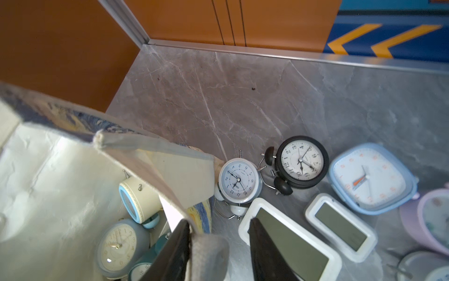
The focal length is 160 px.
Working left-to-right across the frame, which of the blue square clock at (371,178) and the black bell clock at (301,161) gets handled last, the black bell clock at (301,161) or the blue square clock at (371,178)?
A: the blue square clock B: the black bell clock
A
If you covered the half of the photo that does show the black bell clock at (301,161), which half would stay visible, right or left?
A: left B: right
A
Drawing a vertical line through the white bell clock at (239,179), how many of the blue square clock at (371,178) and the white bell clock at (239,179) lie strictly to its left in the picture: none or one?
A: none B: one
A
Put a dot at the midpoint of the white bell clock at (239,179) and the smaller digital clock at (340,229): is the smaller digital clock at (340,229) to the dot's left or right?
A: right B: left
A
